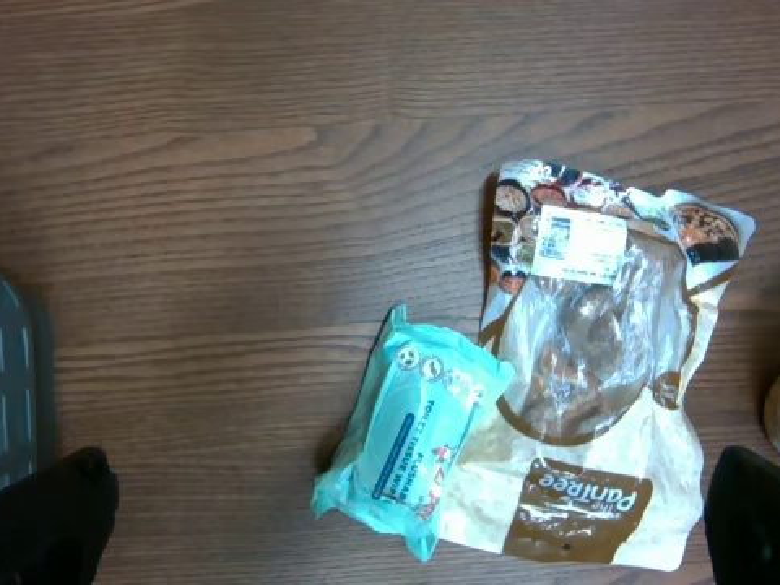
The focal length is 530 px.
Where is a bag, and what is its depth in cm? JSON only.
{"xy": [434, 382], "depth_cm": 29.4}
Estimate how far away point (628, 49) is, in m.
0.334
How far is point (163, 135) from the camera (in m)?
0.321
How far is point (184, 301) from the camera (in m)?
0.316
